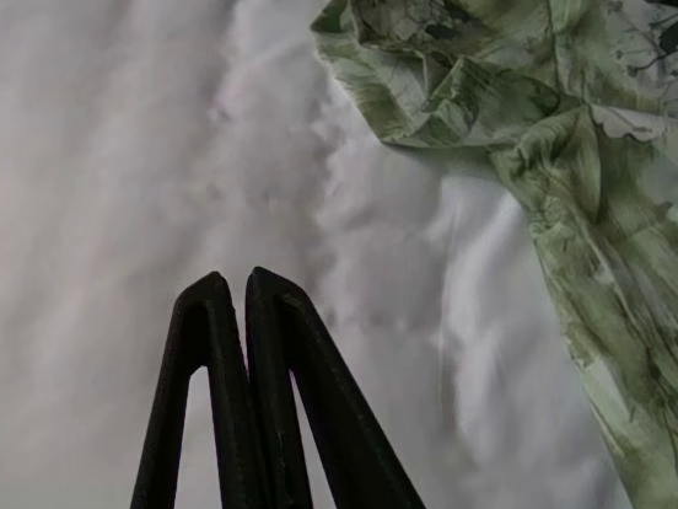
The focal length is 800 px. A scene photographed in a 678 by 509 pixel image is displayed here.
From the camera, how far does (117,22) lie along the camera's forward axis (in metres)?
0.488

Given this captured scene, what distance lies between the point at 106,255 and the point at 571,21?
369mm

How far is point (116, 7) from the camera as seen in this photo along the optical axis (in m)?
0.500

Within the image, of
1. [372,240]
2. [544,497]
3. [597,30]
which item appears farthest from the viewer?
[597,30]

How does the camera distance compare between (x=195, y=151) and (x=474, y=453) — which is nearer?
(x=474, y=453)

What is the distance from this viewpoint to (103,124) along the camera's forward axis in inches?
16.54

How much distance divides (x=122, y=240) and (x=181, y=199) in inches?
1.74

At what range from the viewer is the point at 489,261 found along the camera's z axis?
0.433 meters

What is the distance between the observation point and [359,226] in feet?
1.404

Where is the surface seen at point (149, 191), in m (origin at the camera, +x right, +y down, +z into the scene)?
(-0.096, -0.032, 0.397)

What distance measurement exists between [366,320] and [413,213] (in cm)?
8.5

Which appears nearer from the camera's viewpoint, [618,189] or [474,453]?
[474,453]

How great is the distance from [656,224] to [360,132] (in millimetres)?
166

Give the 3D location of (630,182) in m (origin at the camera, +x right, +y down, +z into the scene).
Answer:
(0.157, -0.038, 0.492)

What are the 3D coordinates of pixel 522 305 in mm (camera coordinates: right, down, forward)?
(86, 26, 414)

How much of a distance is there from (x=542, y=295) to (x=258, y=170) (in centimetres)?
15.6

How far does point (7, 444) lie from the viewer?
279 millimetres

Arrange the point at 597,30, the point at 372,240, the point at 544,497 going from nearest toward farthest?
the point at 544,497
the point at 372,240
the point at 597,30

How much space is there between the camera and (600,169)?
1.580 ft

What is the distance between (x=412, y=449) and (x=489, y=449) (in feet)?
0.112

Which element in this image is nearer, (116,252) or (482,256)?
(116,252)

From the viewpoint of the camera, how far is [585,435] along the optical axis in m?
0.368

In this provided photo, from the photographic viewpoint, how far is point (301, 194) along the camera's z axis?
0.431 meters
